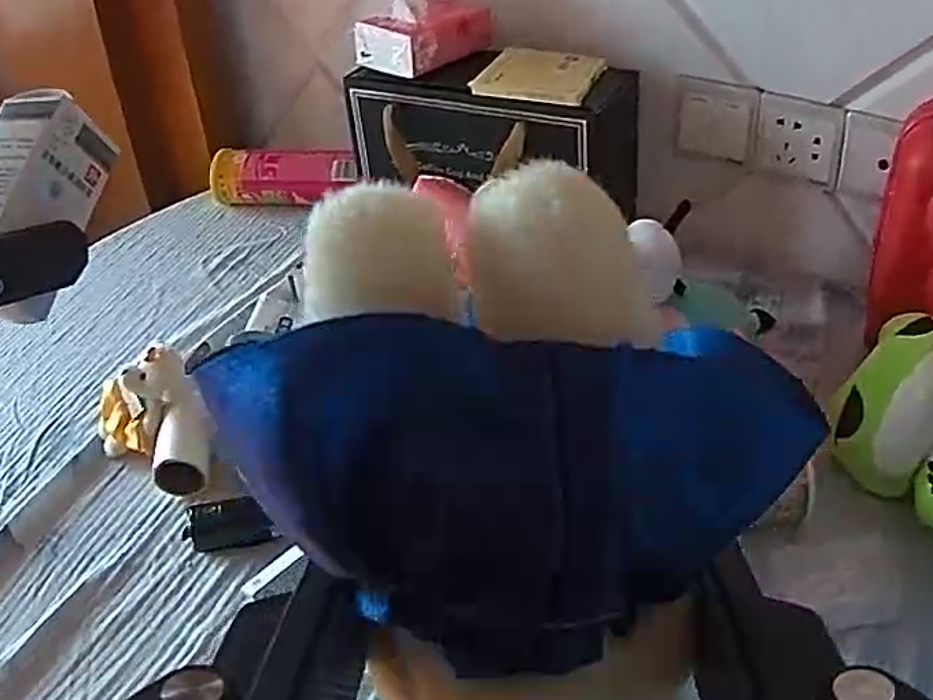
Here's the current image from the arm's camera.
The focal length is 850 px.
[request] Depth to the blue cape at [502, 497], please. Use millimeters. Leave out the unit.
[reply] 87
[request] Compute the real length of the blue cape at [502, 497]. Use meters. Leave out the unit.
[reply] 0.06
